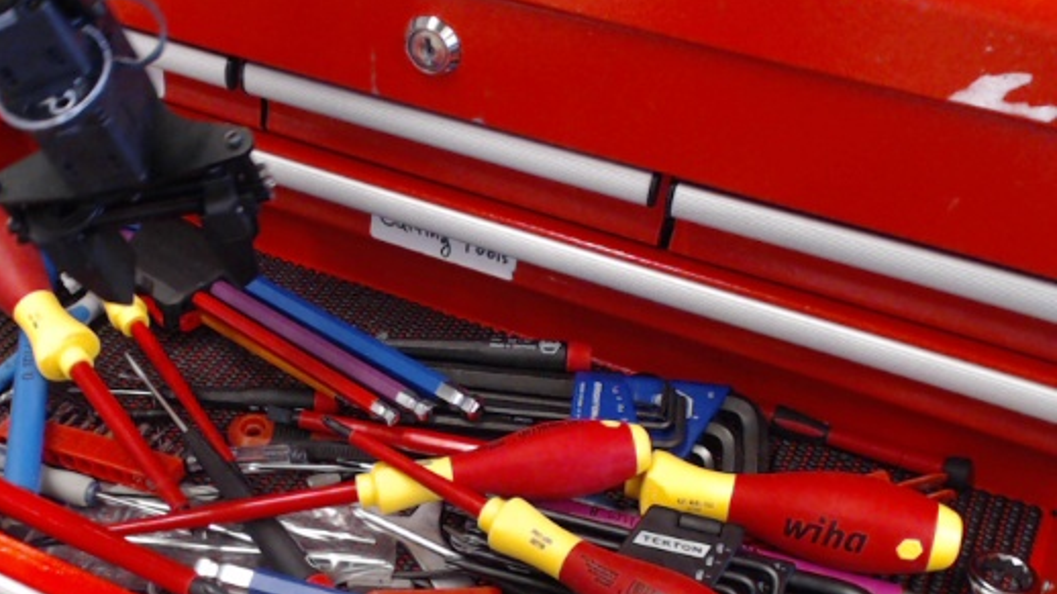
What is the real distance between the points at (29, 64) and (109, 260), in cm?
11.4
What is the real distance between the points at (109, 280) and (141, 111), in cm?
7.6
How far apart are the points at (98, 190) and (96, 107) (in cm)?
4.5
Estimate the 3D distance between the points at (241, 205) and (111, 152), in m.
0.05
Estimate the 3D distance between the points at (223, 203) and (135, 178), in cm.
3.1
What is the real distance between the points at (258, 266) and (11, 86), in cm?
12.0
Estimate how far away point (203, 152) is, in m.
0.43
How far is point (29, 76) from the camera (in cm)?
38.6
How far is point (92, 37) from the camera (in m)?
0.40
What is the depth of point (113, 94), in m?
0.41
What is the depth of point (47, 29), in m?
0.37
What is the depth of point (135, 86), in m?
0.43
